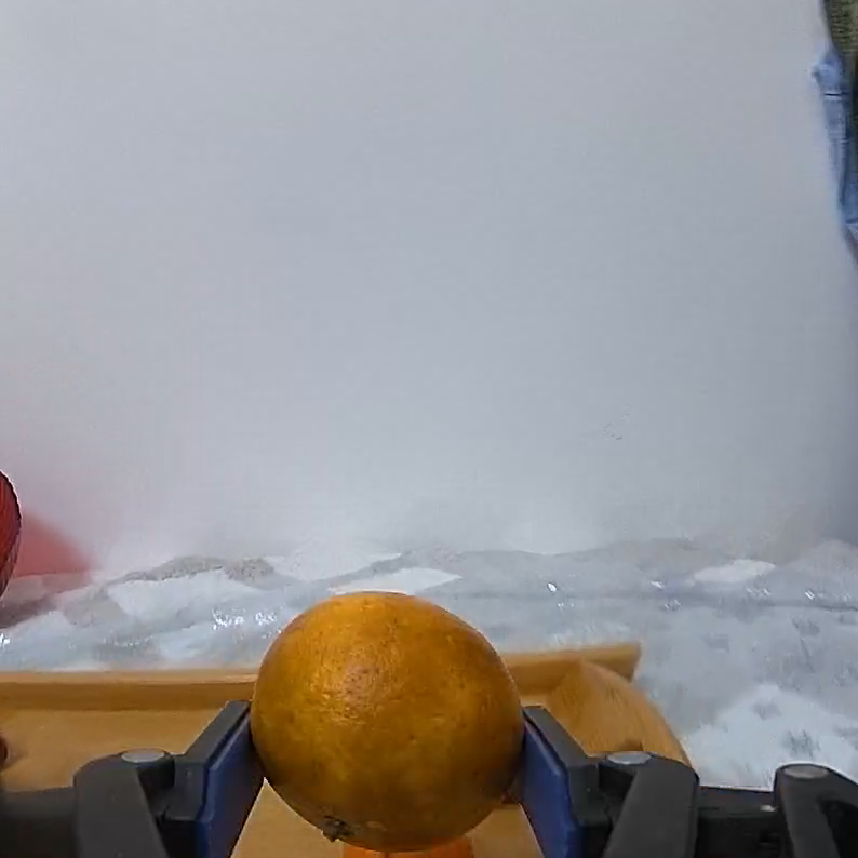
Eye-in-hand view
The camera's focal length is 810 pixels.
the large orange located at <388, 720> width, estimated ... 43 mm
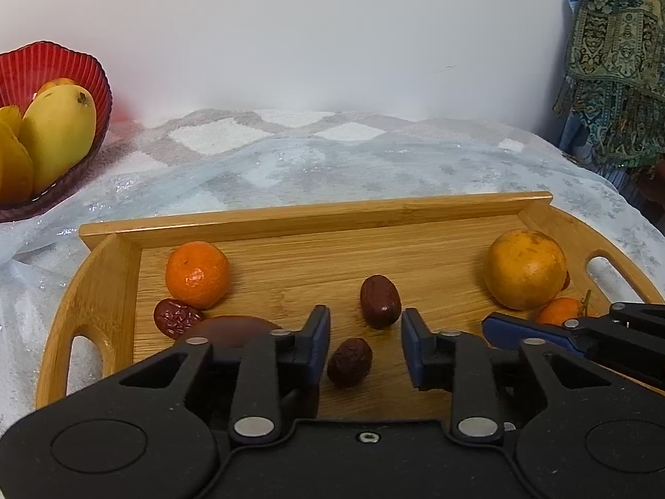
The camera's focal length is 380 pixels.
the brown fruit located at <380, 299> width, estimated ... 22 mm
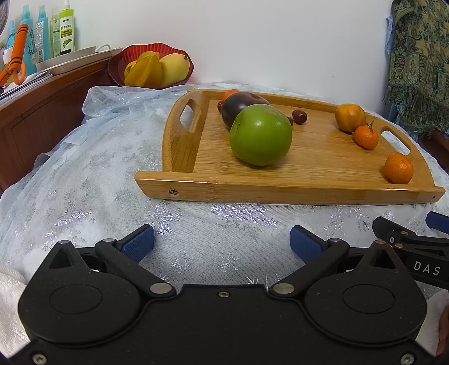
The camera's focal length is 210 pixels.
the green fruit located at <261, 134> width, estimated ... 56 mm
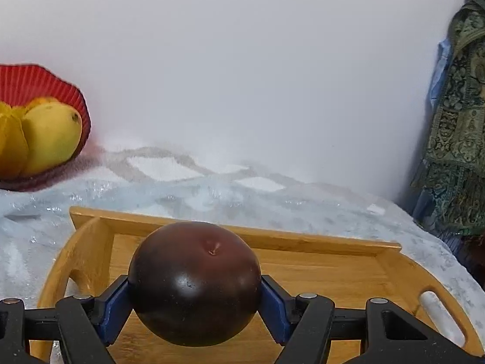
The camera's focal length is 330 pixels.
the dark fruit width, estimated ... 56 mm
